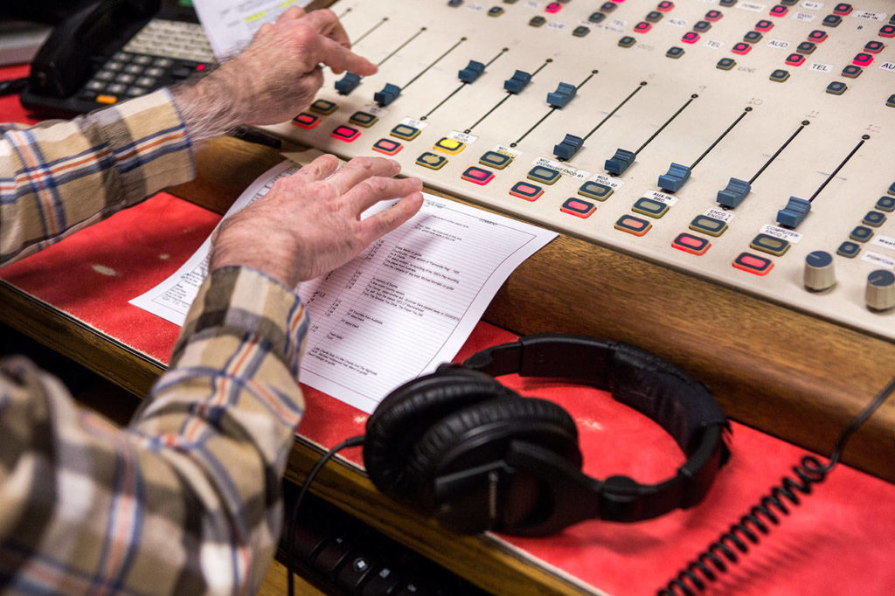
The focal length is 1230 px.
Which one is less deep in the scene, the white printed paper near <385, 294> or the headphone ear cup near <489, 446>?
the headphone ear cup

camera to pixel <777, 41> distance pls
1.005 m

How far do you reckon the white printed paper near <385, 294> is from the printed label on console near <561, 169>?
0.169 m

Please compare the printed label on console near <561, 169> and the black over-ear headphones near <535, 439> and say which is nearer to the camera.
the black over-ear headphones

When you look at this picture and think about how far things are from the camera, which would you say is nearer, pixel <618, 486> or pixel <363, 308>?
pixel <618, 486>

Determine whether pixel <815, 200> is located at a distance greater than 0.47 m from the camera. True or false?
true

